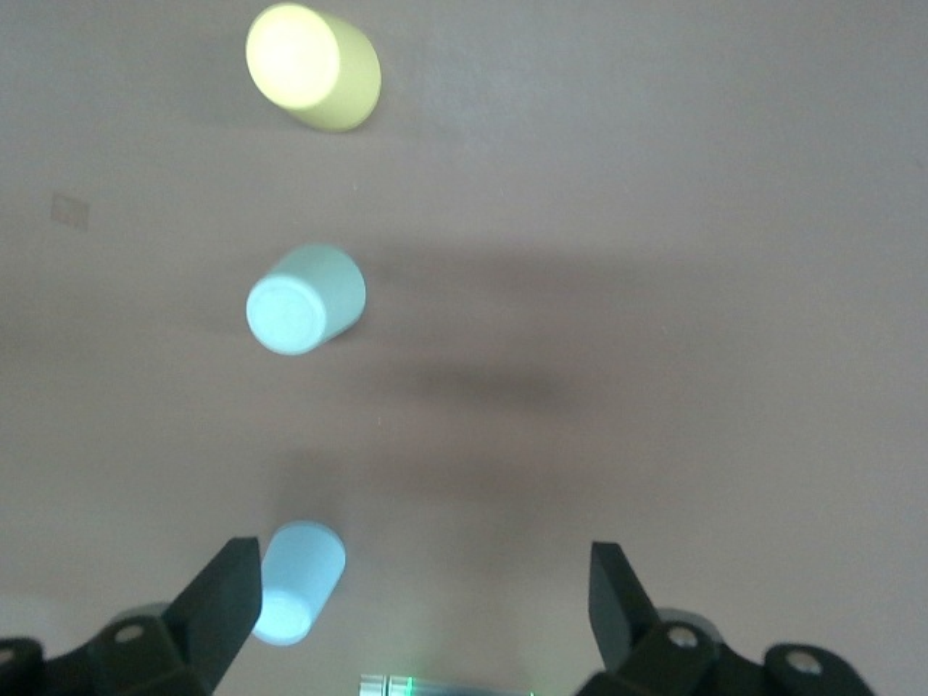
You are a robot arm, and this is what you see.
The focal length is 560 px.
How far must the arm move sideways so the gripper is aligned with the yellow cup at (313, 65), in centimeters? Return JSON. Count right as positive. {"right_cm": -8}
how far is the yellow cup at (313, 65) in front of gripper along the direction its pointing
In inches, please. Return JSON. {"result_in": 8}
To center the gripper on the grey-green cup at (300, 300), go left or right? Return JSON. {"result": "left"}
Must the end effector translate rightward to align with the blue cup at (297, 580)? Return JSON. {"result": false}
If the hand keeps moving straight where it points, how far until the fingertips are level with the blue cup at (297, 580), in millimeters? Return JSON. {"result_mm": 285}
